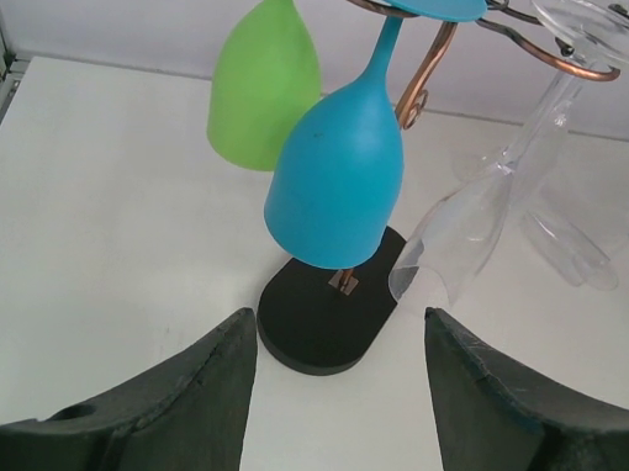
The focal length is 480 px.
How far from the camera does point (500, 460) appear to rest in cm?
7.4

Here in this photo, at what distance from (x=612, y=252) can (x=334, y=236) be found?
22.41 inches

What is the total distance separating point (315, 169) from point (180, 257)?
0.280 metres

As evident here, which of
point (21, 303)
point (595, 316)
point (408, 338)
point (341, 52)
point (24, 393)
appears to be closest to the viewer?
point (24, 393)

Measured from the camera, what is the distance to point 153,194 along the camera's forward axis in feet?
1.837

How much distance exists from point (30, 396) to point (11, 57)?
0.531 m

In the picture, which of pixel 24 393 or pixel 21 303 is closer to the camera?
pixel 24 393

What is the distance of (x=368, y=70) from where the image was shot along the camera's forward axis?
0.839 ft

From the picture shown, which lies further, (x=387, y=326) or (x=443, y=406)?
(x=387, y=326)

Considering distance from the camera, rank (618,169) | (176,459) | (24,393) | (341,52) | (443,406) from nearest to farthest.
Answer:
(176,459) → (443,406) → (24,393) → (341,52) → (618,169)

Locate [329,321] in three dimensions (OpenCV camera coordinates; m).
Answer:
(0.016, 0.085, 0.473)

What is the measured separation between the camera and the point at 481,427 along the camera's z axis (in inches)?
3.32

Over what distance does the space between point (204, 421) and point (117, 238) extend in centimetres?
45.4

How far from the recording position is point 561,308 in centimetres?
57.3

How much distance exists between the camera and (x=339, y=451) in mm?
405

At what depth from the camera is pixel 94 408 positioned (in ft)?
0.251

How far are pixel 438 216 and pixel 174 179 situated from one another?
0.368 metres

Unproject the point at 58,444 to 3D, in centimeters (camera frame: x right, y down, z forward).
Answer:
(-2.5, 2.1, 4.8)

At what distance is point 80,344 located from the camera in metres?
0.425

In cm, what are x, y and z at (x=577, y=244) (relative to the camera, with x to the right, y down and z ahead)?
(37.6, 1.3, 65.9)

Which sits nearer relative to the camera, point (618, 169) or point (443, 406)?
point (443, 406)

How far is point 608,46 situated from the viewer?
0.724 feet

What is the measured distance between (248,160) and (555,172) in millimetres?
622
